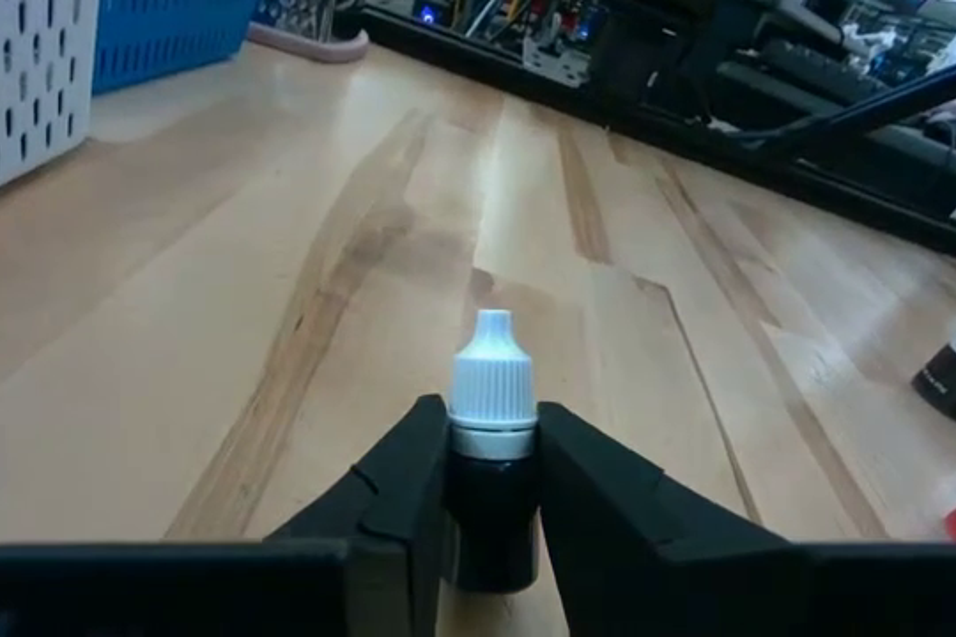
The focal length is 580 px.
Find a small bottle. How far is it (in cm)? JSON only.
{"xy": [493, 409], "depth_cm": 9.4}
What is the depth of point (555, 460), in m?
0.087
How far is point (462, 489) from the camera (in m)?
0.092
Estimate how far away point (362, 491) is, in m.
0.070
